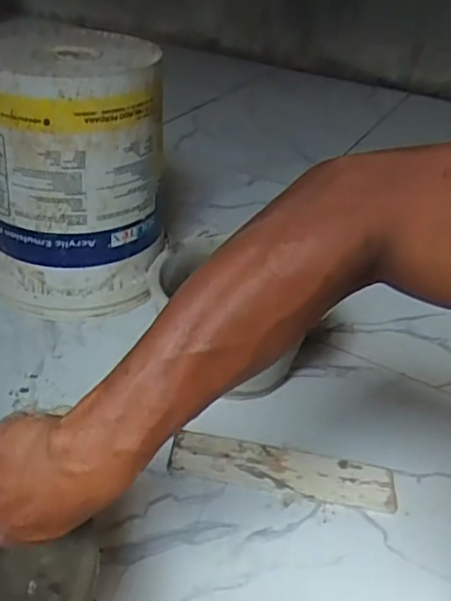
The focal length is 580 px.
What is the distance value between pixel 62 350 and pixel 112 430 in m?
0.550

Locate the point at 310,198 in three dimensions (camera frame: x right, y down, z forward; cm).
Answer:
(4.8, -5.9, 33.8)

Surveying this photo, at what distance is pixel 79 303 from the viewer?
2.894ft

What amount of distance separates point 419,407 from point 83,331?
0.500 m

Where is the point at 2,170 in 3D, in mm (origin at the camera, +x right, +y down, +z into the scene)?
(-307, -179, 774)

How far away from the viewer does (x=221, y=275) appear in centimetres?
33.8

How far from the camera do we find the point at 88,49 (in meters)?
0.843

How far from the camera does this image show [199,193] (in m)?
1.319

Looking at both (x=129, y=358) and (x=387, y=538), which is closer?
(x=129, y=358)

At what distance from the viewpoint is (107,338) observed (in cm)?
89.3

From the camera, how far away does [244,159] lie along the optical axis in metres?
1.597

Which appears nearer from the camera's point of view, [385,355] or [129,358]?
[129,358]

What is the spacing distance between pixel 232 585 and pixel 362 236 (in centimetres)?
43.6

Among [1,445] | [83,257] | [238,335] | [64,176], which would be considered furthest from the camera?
[83,257]

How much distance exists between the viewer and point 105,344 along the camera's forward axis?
2.889 feet

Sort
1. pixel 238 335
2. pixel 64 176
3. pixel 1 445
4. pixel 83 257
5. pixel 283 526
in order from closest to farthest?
pixel 238 335, pixel 1 445, pixel 283 526, pixel 64 176, pixel 83 257

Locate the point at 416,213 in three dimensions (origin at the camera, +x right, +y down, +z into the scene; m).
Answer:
(0.096, -0.044, 0.301)

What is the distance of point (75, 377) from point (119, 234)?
219mm

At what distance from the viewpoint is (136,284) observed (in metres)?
0.914

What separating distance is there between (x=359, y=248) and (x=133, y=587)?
1.449 ft

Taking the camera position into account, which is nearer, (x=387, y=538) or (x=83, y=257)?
(x=387, y=538)

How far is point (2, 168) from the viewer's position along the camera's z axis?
2.540 feet

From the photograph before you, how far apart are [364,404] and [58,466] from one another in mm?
590
